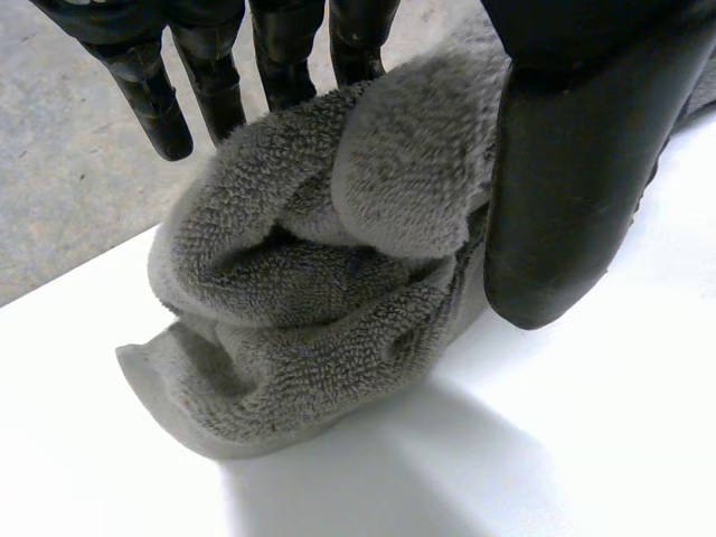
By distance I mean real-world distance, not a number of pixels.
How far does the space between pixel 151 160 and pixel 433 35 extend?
1.784ft

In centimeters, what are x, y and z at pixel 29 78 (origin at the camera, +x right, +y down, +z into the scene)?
(-39.9, -23.5, 52.8)

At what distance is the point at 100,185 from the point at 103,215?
41 millimetres

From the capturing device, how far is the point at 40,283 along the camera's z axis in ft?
1.916

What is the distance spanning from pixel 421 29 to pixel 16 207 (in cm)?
69.2

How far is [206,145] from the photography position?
0.649 m

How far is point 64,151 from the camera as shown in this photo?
1.848 ft

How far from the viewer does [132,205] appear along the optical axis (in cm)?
61.9

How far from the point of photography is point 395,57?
77.4 centimetres

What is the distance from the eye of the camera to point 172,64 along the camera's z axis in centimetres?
59.8

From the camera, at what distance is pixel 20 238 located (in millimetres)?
563

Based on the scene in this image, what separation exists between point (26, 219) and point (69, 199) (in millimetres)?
56

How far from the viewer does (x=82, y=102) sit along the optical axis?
1.838 feet

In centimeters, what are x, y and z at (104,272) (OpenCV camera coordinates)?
(-30.7, 0.0, 52.6)

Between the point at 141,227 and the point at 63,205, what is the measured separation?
9.8 cm

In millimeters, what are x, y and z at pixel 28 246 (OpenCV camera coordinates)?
(-433, -33, 569)

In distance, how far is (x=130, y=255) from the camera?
1.799 ft
